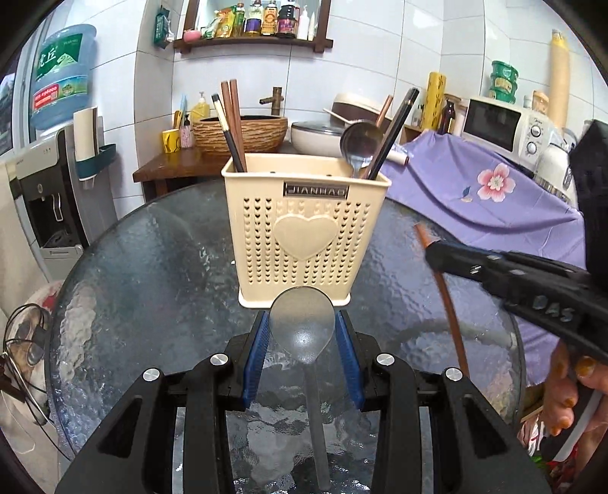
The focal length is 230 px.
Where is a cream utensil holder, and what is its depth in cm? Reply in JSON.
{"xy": [303, 220], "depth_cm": 19.5}
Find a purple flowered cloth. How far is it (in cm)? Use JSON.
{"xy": [452, 181], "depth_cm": 74.9}
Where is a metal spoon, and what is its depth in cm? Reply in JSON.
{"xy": [303, 316], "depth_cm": 12.4}
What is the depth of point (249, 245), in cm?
20.7
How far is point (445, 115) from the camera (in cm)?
82.1
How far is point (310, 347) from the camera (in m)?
0.115
